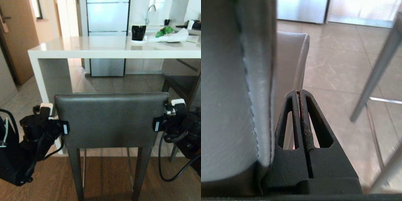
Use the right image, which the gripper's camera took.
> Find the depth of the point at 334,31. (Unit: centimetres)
194.2 cm
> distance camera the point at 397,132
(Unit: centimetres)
103.5 cm
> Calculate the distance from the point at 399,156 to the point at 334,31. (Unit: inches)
64.5 in
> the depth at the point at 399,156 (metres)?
0.579 m
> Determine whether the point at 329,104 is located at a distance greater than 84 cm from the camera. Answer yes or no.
yes
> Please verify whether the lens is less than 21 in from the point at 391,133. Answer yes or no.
no
